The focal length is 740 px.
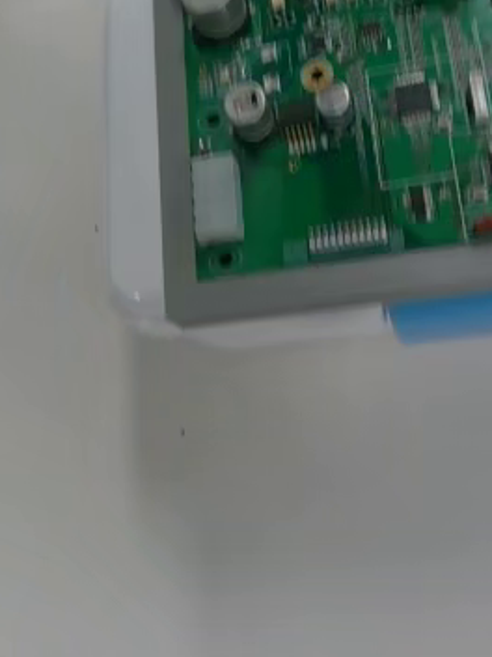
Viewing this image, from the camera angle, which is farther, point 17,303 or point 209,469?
point 17,303

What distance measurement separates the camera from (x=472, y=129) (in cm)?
19.7

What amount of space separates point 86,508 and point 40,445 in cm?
4.1

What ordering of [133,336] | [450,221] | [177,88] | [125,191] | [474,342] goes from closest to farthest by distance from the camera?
[450,221], [177,88], [125,191], [474,342], [133,336]

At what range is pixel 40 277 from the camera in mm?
391

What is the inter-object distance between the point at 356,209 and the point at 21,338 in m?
0.240

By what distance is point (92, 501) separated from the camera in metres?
0.362

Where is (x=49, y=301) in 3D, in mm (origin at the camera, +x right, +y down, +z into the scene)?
(-103, -15, 387)

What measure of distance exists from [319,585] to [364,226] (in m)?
0.191

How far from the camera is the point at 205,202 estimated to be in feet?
0.676

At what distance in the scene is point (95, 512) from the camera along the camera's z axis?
36.0cm

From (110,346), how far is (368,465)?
0.461 feet

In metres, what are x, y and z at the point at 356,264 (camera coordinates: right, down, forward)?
(0.030, -0.018, 0.199)

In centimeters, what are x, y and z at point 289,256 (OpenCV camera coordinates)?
(1.2, -2.0, 20.4)

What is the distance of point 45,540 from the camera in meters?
0.360

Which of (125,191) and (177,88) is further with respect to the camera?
(125,191)

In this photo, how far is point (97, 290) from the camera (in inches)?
14.98

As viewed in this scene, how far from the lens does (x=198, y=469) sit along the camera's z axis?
353 millimetres

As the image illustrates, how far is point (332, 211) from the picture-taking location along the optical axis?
0.203 m

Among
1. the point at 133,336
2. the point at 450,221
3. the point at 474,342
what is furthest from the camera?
the point at 133,336

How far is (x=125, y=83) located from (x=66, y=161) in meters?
0.145

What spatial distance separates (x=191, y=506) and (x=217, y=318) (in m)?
0.167

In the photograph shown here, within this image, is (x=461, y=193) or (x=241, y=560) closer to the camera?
(x=461, y=193)
